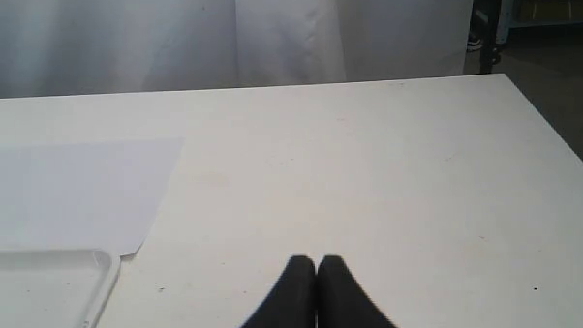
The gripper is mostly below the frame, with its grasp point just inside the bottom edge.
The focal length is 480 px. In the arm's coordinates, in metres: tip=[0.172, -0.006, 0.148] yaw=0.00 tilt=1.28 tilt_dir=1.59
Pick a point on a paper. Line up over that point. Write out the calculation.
Paper: at (78, 195)
Going straight down, the gripper lands: below the image
Error right in the image ≈ -0.233 m
Error up in the image ≈ 0.297 m
Image right, in the arm's axes = (cos(yaw), sin(yaw)) = (cos(0.00), sin(0.00)) = (1.000, 0.000)
Image up, in the arm's axes = (-sin(yaw), cos(yaw)) = (0.000, 1.000)
Move = error right · image right + error up · image up = -0.233 · (1.000, 0.000) + 0.297 · (0.000, 1.000) = (-0.233, 0.297) m
New position = tip + move = (0.172, -0.006) + (-0.233, 0.297) = (-0.061, 0.291) m
Distance to move = √((-0.233)² + 0.297²) = 0.377 m
Already lined up (within 0.02 m)? 0.377 ≥ 0.02, so no
